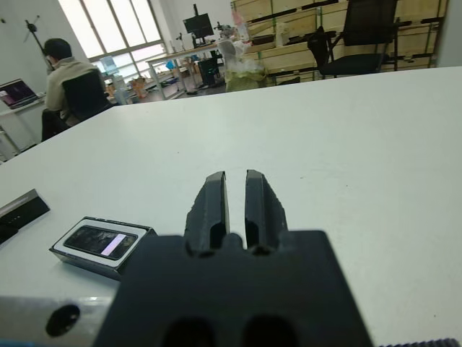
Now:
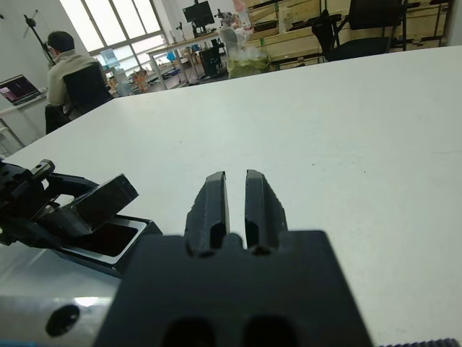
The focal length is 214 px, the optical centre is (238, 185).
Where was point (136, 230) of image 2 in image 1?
[136, 236]
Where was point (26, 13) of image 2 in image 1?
[27, 18]
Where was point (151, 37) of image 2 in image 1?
[151, 46]
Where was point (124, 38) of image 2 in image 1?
[124, 46]
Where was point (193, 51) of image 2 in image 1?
[191, 61]
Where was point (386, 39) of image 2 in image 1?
[379, 55]
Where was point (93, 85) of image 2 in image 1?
[92, 91]
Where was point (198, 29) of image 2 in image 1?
[197, 40]
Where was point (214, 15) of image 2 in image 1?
[214, 27]
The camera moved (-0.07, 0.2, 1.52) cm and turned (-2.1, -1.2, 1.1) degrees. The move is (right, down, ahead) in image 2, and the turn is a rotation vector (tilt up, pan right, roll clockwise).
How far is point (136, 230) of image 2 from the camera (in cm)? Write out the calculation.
In image 1: (136, 236)
Lens distortion: small
With the camera's turn undone = (136, 236) rotated by (2.1, 1.2, -1.1) degrees = (143, 229)
Parallax in x = 143 - 136 = 7 px, too small to triangulate
Depth by eye ≈ 19.0 cm
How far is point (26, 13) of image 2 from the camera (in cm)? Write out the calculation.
In image 1: (27, 18)
Lens distortion: too large to triangulate
Depth by eye ≈ 262.8 cm
